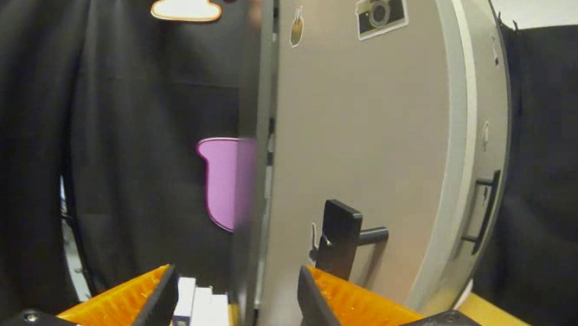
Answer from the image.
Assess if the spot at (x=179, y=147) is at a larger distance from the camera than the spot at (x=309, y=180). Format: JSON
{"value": true}
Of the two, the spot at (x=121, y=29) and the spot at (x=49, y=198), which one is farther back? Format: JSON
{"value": "spot at (x=121, y=29)"}
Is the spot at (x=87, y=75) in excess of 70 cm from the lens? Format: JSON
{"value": false}
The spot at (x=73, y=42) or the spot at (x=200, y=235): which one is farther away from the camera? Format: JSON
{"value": "spot at (x=200, y=235)"}
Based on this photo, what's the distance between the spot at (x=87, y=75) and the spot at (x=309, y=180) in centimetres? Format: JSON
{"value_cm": 57.3}
